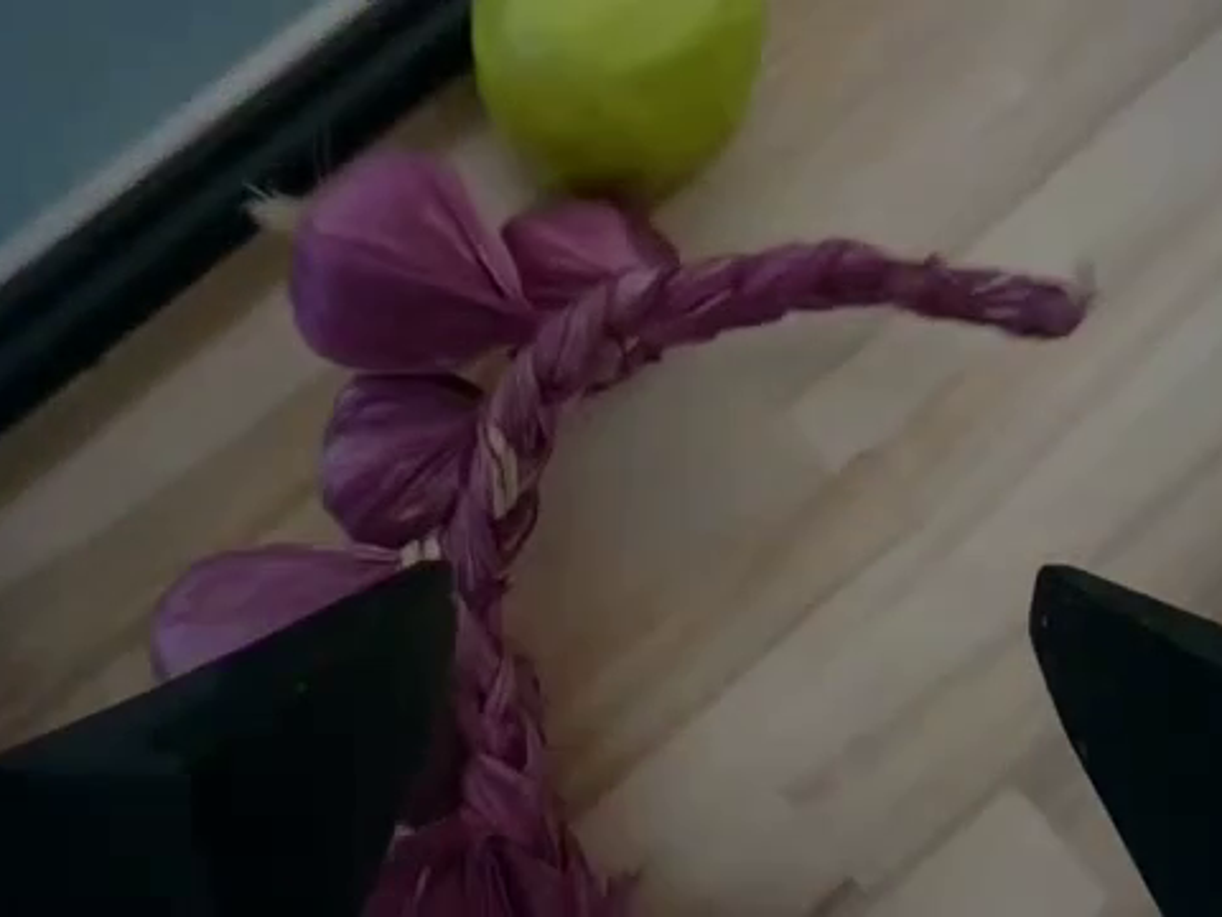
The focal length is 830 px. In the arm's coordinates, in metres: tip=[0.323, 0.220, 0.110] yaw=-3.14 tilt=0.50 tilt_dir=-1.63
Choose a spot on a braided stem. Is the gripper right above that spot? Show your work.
Braided stem: at (627, 322)
Where the gripper would land: (709, 599)
Error right in the image ≈ -0.020 m
Error up in the image ≈ 0.058 m
Image right, in the arm's axes = (cos(yaw), sin(yaw)) = (cos(-3.14), sin(-3.14)) = (-1.000, -0.002)
Image up, in the arm's axes = (-sin(yaw), cos(yaw)) = (0.002, -1.000)
Move = error right * image right + error up * image up = -0.020 * (-1.000, -0.002) + 0.058 * (0.002, -1.000) = (0.020, -0.058) m
New position = tip + move = (0.323, 0.220) + (0.020, -0.058) = (0.343, 0.162) m
Length of the move = sqrt(0.020^2 + (-0.058)^2) = 0.061 m
Lined up (within 0.02 m)? 0.061 >= 0.02, so no
